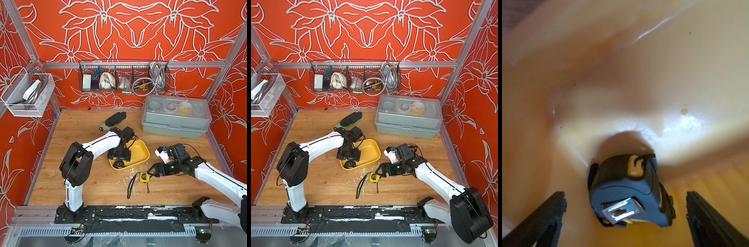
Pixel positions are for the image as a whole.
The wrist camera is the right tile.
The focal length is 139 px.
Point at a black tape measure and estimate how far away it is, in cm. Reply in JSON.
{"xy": [623, 177], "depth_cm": 10.8}
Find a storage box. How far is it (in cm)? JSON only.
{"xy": [723, 85], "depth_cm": 10.7}
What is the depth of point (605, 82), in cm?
11.1
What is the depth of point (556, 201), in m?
0.09
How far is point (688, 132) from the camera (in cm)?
12.6
